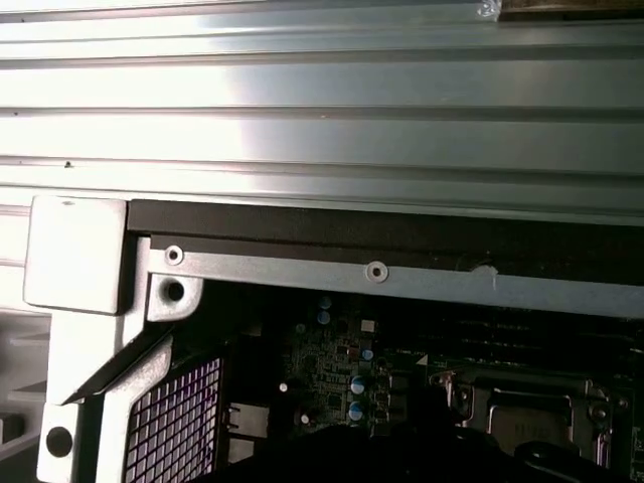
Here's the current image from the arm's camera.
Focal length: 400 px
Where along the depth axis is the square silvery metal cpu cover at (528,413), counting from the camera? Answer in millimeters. 209 millimeters
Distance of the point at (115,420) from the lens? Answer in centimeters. 11.5 centimeters
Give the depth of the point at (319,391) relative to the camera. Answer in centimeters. 23.8 centimeters
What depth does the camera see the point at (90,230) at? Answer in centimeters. 10.2 centimeters
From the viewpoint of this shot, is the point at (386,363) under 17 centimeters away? No
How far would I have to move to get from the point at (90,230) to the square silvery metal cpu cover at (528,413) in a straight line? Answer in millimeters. 221 millimeters
